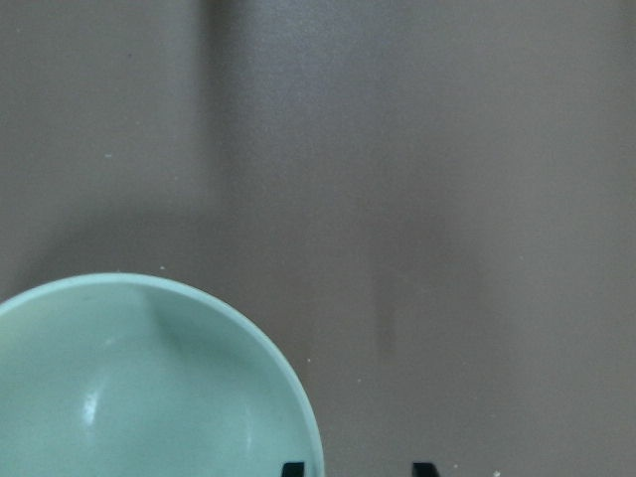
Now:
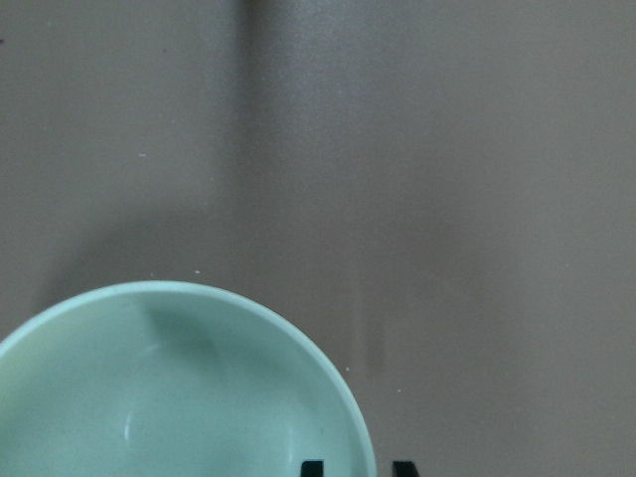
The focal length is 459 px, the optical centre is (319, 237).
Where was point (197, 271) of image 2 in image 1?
[162, 267]
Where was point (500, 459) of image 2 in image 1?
[458, 447]
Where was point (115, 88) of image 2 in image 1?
[83, 92]
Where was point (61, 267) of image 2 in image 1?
[30, 264]
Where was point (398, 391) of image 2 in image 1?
[359, 381]
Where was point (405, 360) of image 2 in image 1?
[365, 351]
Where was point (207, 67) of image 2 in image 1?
[171, 70]
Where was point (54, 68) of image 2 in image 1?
[23, 72]
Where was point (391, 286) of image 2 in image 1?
[350, 280]
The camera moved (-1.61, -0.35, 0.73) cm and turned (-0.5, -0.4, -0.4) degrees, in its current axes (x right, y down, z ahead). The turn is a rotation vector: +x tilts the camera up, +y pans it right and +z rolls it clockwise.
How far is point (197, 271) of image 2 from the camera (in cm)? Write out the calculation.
In image 1: (162, 267)
Lens distortion: small
Without the rotation = (162, 267) rotated by (0.5, 0.4, 0.4) degrees = (165, 262)
Parallax in x = 165 - 197 = -32 px
Pixels from centre = 165 - 319 = -154 px
Depth = (focal length · move right - pixels from centre · move ahead) / parallax = (459 · (-1.61) - (-154) · 0.73) / (-32) = (-738.99 - (-112.42)) / (-32) = -626.57 / (-32) = 19.6 cm
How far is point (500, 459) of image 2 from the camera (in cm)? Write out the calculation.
In image 1: (458, 447)
Lens distortion: small
Without the rotation = (458, 447) rotated by (0.5, 0.4, 0.4) degrees = (459, 444)
Parallax in x = 459 - 500 = -41 px
Pixels from centre = 459 - 319 = 140 px
Depth = (focal length · move right - pixels from centre · move ahead) / parallax = (459 · (-1.61) - 140 · 0.73) / (-41) = (-738.99 - 102.2) / (-41) = -841.19 / (-41) = 20.5 cm
